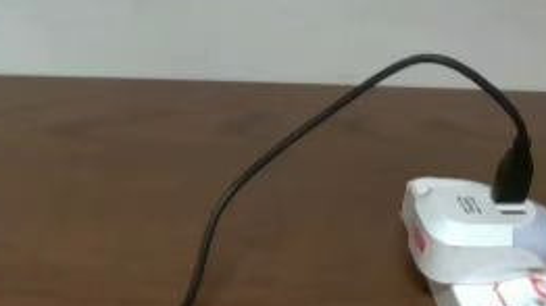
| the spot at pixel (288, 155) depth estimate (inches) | 20 |
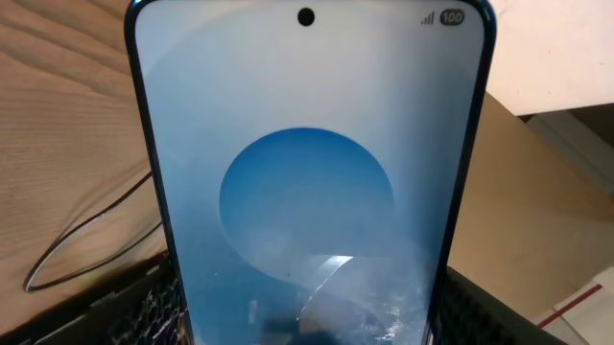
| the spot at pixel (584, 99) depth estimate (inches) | 20 |
